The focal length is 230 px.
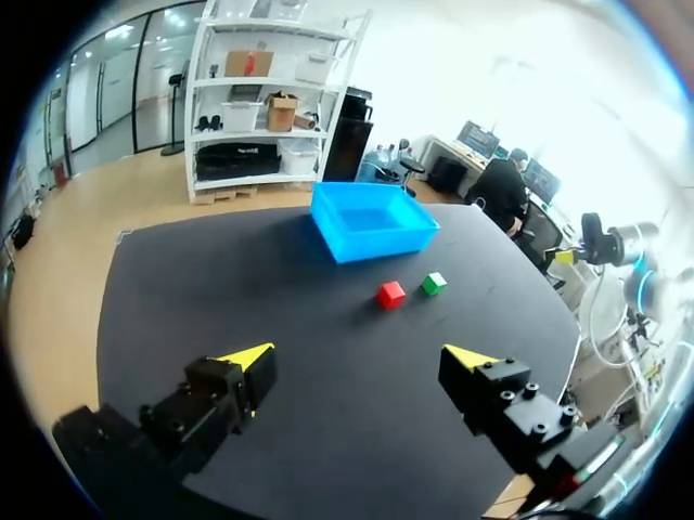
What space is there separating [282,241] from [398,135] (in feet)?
8.076

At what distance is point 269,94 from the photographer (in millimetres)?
1260

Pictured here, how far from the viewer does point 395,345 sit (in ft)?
1.024

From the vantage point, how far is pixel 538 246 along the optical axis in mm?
1323

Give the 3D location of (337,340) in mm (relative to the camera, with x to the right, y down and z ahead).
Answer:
(-26, 102, 295)

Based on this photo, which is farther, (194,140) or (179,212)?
(179,212)

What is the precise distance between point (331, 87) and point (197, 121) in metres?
1.084

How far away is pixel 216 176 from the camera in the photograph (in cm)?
143.5

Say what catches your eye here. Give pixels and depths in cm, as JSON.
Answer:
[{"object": "red cube", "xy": [390, 294], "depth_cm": 34.4}]

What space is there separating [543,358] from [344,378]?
46.7cm

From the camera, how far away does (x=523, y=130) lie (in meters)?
2.066

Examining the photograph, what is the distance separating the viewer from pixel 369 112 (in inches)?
70.27

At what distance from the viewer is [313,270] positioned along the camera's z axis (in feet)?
1.214

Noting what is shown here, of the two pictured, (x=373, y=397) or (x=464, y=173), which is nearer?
(x=373, y=397)

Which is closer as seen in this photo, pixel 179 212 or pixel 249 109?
pixel 249 109

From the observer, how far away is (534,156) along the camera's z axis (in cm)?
204.7

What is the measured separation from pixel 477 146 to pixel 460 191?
0.722m

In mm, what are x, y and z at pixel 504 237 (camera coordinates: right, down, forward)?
(571, -106, 750)
